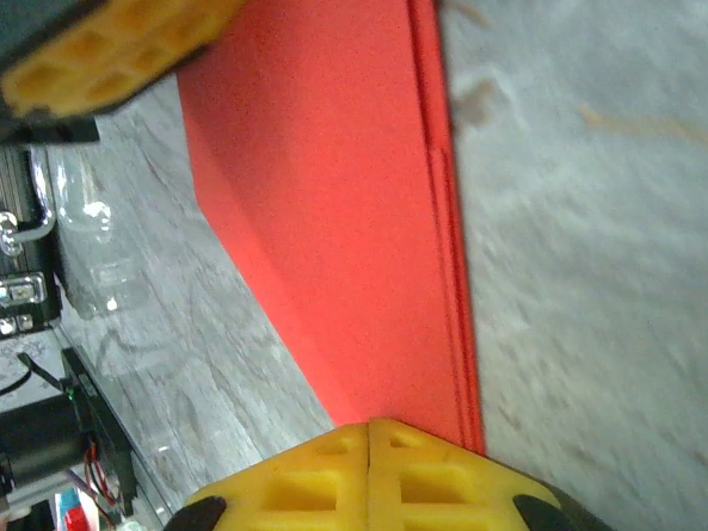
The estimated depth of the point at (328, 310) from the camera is 10.1 centimetres.
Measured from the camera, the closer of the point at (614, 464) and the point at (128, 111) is the point at (614, 464).
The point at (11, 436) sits 35.6 centimetres from the camera.
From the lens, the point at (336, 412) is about 10.7 centimetres away.
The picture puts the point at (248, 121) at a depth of 11.1 centimetres.
